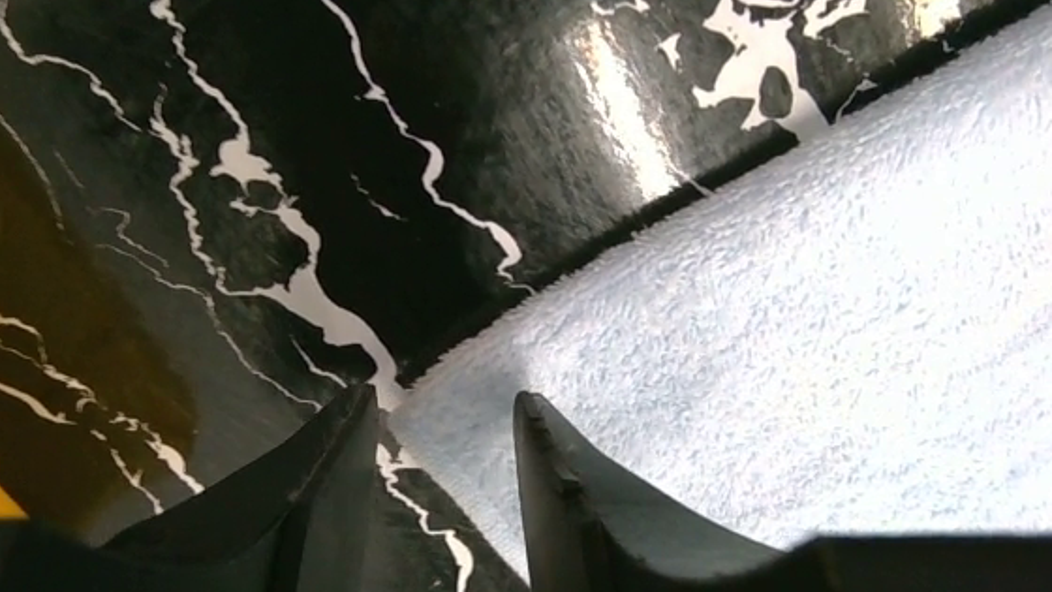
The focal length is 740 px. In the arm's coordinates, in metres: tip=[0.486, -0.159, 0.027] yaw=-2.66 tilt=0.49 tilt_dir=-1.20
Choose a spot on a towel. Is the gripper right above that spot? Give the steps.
Towel: at (812, 354)
Where the gripper would land: (442, 382)
Offset right in the image ≈ 0.080 m
Offset up in the image ≈ 0.008 m
Image right, in the arm's axes = (cos(yaw), sin(yaw)) = (cos(-2.66), sin(-2.66)) = (-0.886, -0.463)
Image up, in the arm's axes = (-sin(yaw), cos(yaw)) = (0.463, -0.886)
Move = offset right * image right + offset up * image up = 0.080 * (-0.886, -0.463) + 0.008 * (0.463, -0.886) = (-0.067, -0.044) m
Target = tip + move = (0.486, -0.159) + (-0.067, -0.044) = (0.419, -0.203) m
Distance to move = sqrt((-0.067)^2 + (-0.044)^2) = 0.080 m
Lined up (within 0.02 m)? 0.080 >= 0.02, so no
